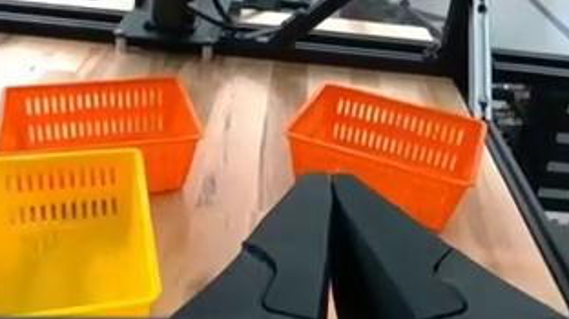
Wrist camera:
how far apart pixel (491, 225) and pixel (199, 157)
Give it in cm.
Taking depth into account, pixel (491, 225) and pixel (199, 157) are 26.0 cm apart.
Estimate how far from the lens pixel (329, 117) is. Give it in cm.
The camera sees pixel (329, 117) at a depth of 57.0 cm.
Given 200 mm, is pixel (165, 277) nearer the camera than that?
No.
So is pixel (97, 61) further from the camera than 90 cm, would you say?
No.
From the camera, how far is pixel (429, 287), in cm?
Pixel (429, 287) has a depth from the camera of 6.6 cm.
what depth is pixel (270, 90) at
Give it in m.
The distance between the lens and pixel (270, 90) is 0.672 m.
